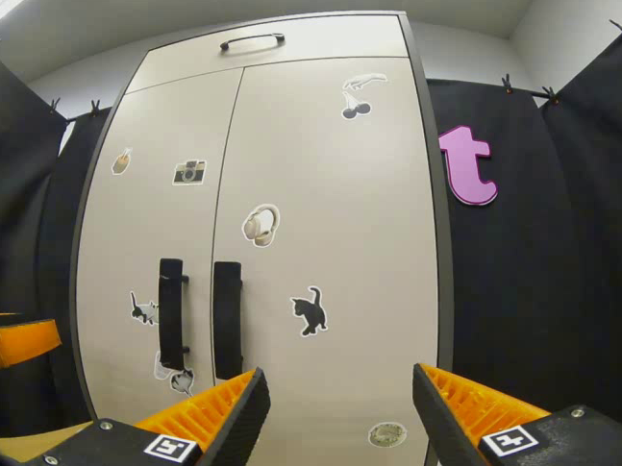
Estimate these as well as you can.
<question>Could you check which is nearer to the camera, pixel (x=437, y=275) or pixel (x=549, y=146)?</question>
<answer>The closer one is pixel (x=437, y=275).</answer>
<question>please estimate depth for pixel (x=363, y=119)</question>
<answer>Estimated at 371 millimeters.</answer>
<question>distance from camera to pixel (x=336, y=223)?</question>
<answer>That's 345 millimeters.</answer>
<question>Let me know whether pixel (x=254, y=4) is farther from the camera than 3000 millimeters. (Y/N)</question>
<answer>N.</answer>
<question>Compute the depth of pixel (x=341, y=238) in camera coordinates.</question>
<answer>That's 340 millimeters.</answer>
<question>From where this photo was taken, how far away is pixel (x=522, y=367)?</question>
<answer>The depth is 634 millimeters.</answer>
